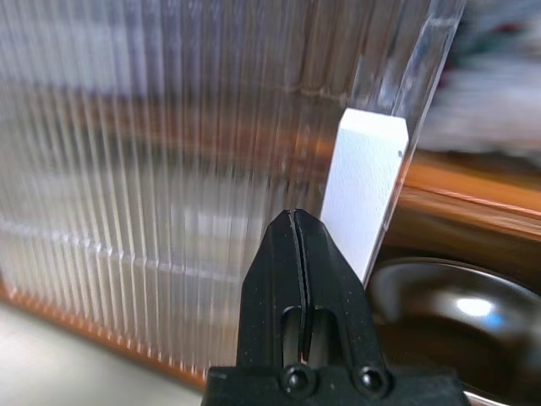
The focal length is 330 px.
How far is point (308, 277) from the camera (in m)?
0.074
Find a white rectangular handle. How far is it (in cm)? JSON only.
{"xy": [361, 189], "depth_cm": 10.1}
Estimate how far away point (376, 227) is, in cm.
10.7
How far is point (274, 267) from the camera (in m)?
0.078
